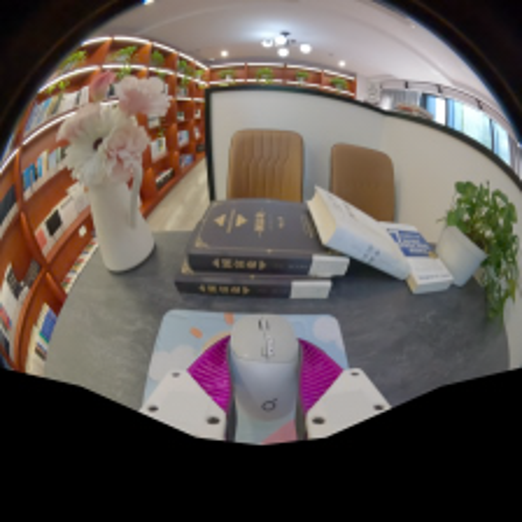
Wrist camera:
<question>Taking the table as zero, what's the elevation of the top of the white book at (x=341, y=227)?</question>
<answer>0.108 m</answer>
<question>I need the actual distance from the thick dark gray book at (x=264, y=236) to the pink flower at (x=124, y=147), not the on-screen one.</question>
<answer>0.246 m</answer>
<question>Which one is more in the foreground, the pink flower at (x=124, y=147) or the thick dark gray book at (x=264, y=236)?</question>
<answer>The pink flower</answer>
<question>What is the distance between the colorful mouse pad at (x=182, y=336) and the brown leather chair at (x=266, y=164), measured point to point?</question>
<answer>1.011 m</answer>
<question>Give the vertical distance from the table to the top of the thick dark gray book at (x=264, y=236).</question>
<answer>0.069 m</answer>
